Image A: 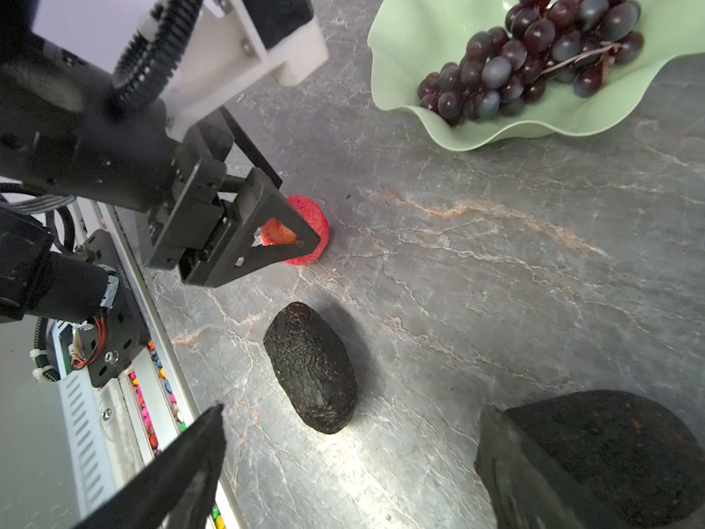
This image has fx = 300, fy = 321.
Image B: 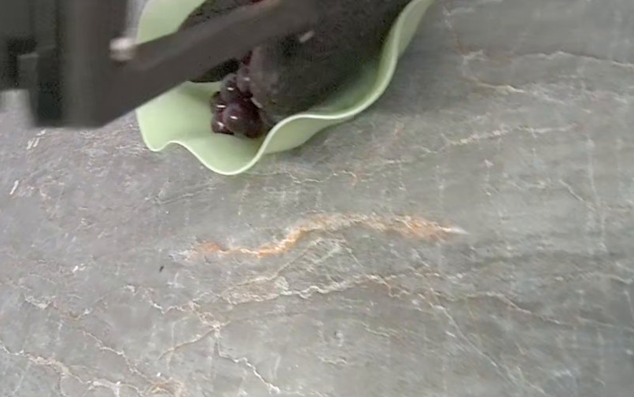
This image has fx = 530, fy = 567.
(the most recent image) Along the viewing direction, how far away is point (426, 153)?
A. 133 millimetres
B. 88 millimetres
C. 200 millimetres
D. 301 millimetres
D
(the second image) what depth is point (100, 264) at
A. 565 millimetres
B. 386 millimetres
B
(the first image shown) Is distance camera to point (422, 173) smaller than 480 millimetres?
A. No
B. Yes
B
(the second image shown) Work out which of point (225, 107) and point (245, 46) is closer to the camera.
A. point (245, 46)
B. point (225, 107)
A
